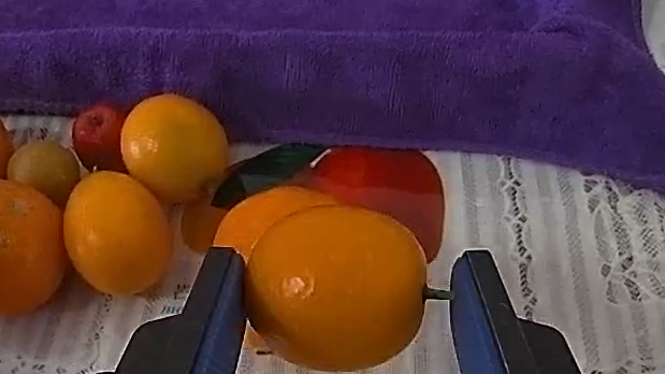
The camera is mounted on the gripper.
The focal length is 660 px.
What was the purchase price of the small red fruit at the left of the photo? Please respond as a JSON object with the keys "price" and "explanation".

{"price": null, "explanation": "The price cannot be determined from the photo."}

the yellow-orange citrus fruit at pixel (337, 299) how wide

3.0 cm

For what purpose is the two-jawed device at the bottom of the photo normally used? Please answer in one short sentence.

It is normally used to grasp and hold objects.

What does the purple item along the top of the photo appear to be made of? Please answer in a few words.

Soft, plush fabric, similar to towelling.

